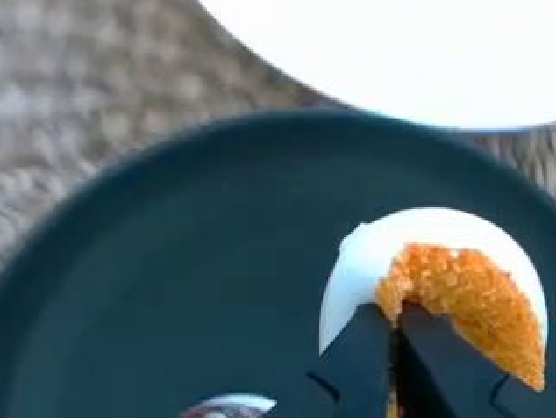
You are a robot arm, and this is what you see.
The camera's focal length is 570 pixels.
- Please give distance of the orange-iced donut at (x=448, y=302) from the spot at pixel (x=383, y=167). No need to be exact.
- 6 cm
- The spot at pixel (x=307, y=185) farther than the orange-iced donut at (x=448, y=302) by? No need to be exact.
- 6 cm
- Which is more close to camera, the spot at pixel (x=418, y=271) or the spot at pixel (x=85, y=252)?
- the spot at pixel (x=418, y=271)
